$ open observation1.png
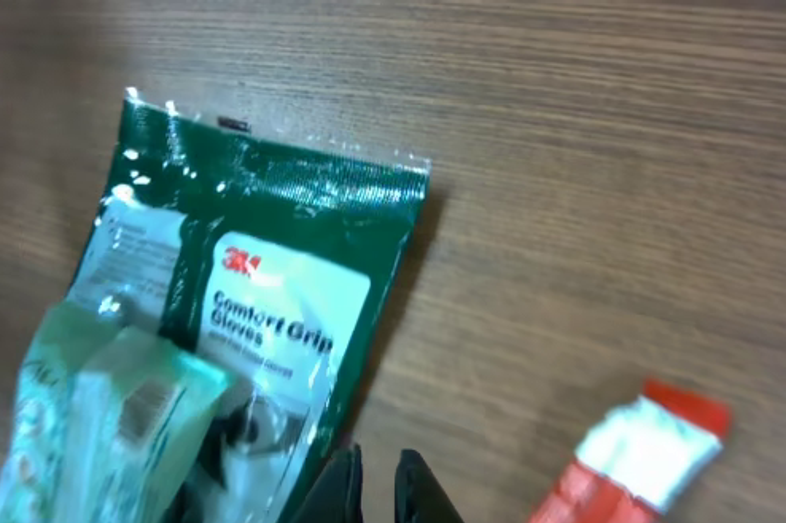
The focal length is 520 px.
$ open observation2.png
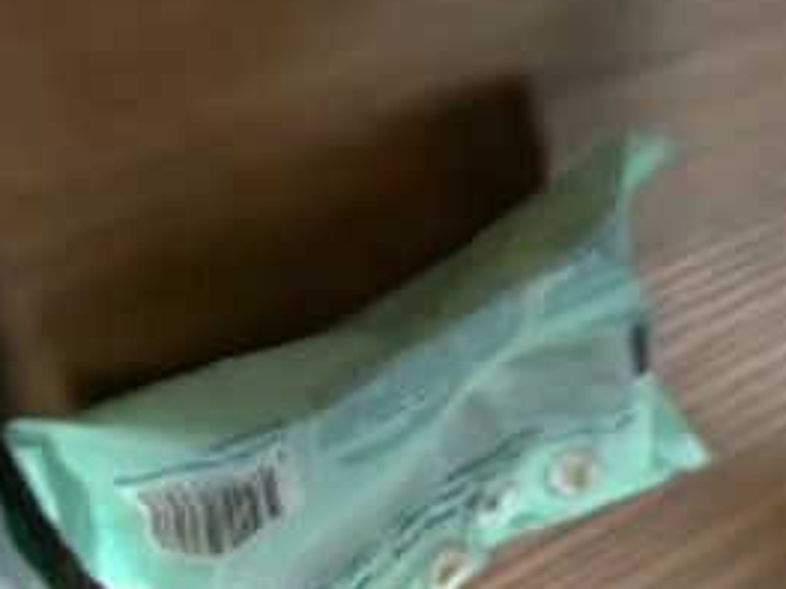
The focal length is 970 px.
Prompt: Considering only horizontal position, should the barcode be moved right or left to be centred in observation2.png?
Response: right

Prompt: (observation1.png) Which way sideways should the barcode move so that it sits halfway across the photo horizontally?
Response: right

